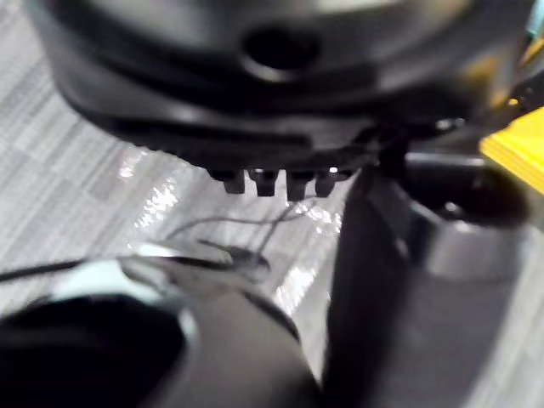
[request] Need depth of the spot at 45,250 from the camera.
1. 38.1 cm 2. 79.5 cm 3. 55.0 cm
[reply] 3
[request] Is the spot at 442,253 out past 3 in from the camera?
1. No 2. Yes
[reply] 1
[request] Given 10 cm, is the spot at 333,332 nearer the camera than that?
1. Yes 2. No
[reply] 1
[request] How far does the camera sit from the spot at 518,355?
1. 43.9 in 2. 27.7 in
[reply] 2
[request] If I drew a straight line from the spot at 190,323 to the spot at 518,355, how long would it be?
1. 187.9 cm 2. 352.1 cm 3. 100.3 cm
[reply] 3
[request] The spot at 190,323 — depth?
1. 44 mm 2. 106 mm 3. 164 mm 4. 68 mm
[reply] 4
